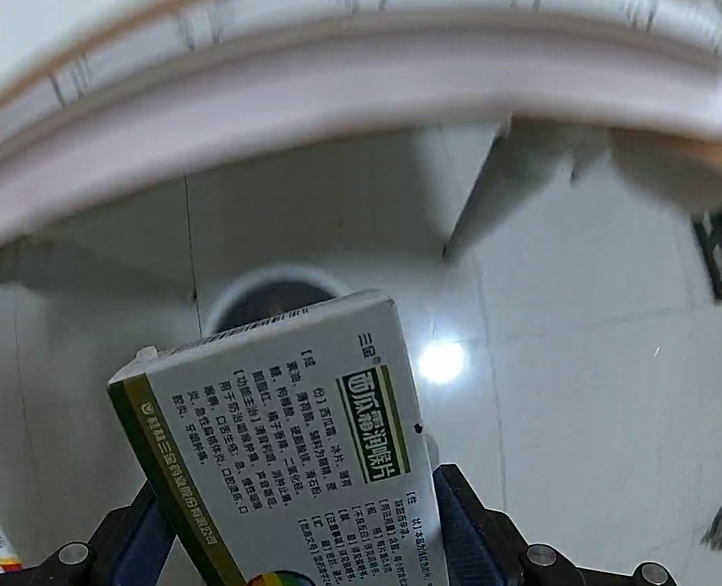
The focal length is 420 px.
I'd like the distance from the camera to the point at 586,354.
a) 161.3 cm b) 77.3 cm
b)
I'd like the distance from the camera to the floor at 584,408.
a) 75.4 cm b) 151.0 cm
a)
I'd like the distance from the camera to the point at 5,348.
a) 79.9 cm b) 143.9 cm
a)
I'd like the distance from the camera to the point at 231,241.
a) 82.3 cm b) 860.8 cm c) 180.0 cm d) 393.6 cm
a)
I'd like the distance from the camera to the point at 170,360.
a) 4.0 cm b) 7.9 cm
b)
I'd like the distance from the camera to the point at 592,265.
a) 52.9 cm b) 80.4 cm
b)
